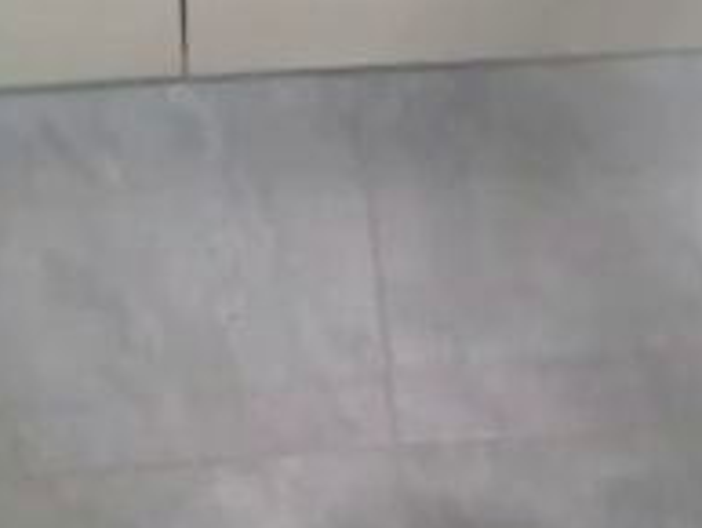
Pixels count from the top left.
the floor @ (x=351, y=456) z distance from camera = 752 millimeters
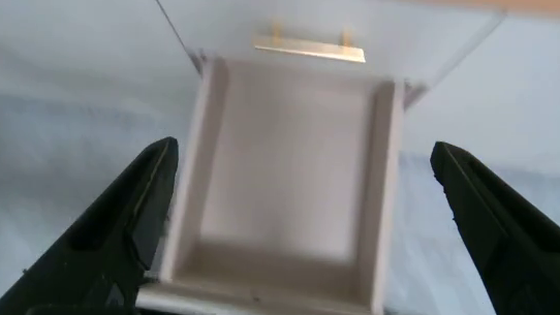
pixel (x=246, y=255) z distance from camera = 682 millimeters
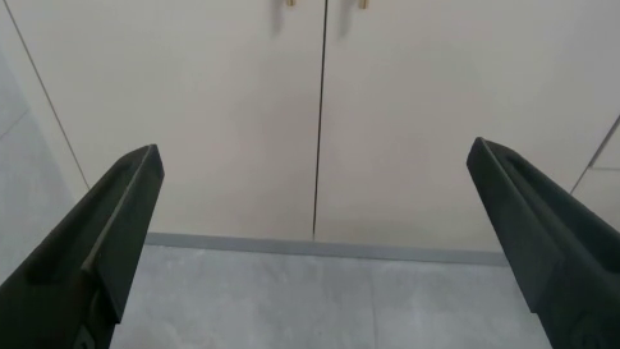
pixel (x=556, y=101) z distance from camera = 550 millimeters
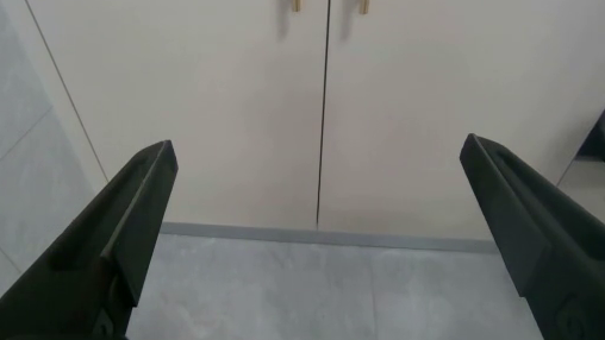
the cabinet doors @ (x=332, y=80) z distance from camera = 539 millimeters
